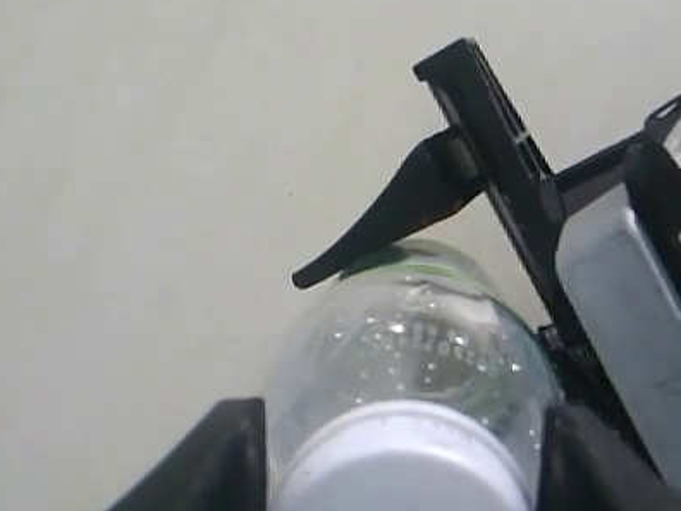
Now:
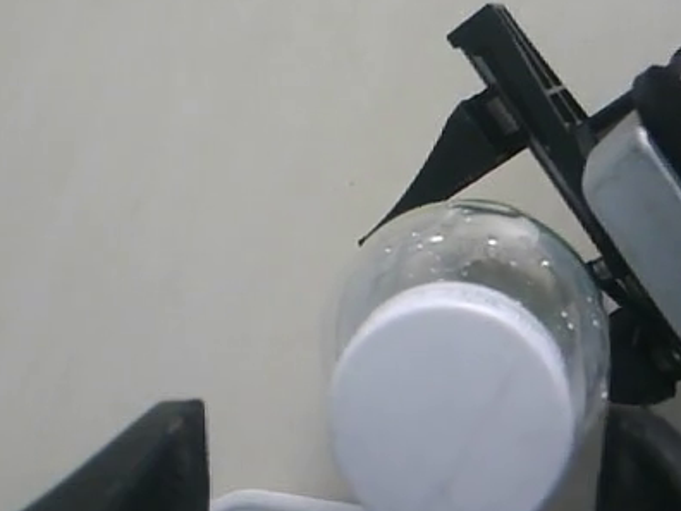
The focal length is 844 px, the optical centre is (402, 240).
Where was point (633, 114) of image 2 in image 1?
[620, 189]
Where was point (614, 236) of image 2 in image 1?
[583, 317]
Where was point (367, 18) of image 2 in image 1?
[322, 26]
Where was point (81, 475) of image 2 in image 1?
on the gripper
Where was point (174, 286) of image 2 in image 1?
[84, 294]
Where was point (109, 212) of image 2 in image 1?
[18, 205]
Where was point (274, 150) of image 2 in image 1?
[209, 156]
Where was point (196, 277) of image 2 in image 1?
[110, 287]
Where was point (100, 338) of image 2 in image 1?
out of view
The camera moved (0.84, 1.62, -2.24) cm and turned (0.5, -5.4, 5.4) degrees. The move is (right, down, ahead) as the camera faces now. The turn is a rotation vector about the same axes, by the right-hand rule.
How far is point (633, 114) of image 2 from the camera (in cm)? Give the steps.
Same point in image 1: (620, 189)
Lens distortion: small
With the camera's turn undone = (620, 189) rotated by (-0.5, 5.4, -5.4) degrees = (701, 170)
Shift in x = 701 − 633 = 68 px
Pixels from centre = 701 − 402 = 299 px
Depth = (focal length × move right − pixels from centre × move ahead) / shift = (844 × 0.84 − 299 × (-2.24)) / 68 = (708.96 − (-669.76)) / 68 = 1378.72 / 68 = 20.3 cm
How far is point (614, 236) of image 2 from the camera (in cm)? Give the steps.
Same point in image 1: (583, 317)
Lens distortion: small
With the camera's turn undone = (583, 317) rotated by (-0.5, 5.4, -5.4) degrees = (675, 305)
Shift in y = 305 − 236 = 69 px
Pixels from centre = 305 − 240 = 65 px
Depth = (focal length × move down − pixels from centre × move ahead) / shift = (844 × 1.62 − 65 × (-2.24)) / 69 = (1367.28 − (-145.6)) / 69 = 1512.88 / 69 = 21.9 cm
